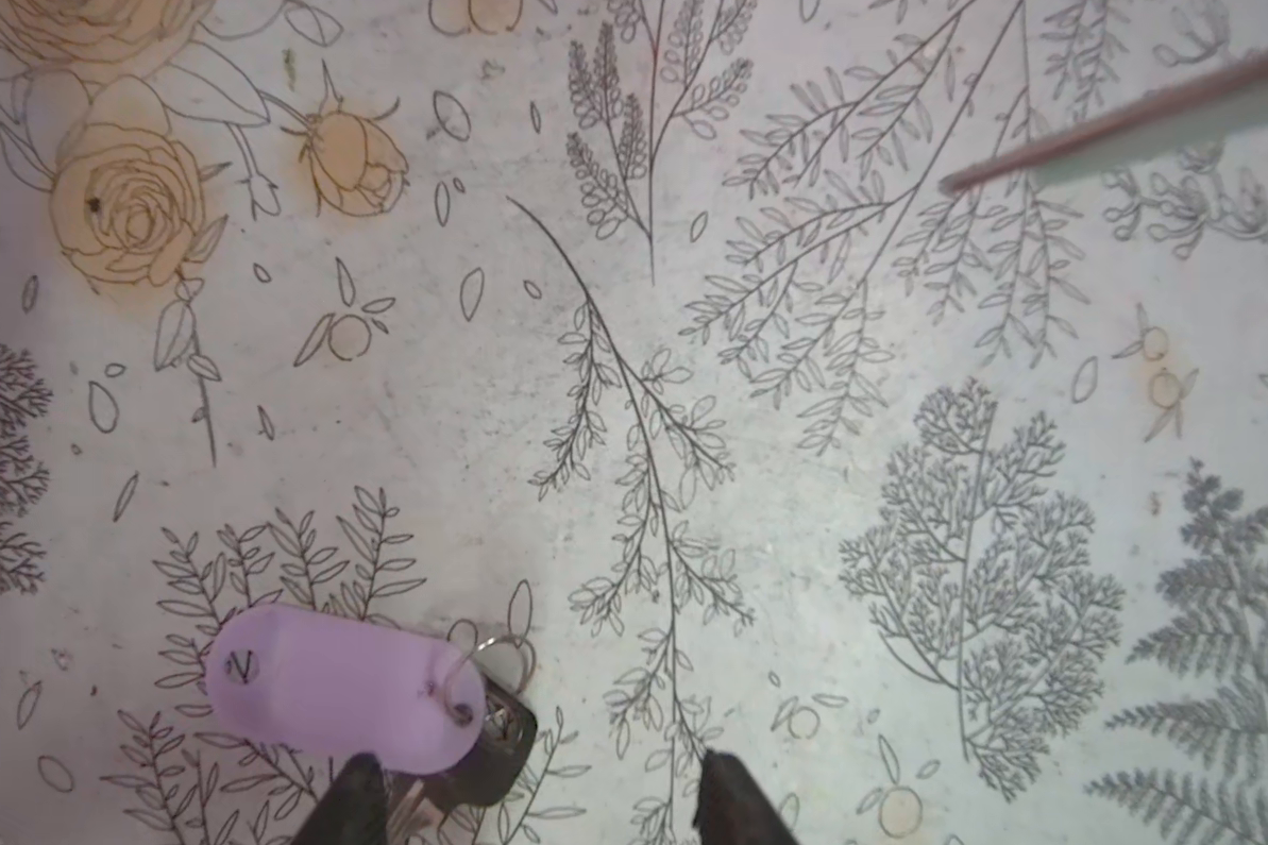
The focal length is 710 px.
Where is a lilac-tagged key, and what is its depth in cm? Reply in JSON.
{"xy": [342, 690], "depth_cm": 12.7}
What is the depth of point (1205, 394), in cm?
14.6
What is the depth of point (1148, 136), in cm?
14.6
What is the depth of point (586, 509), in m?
0.134
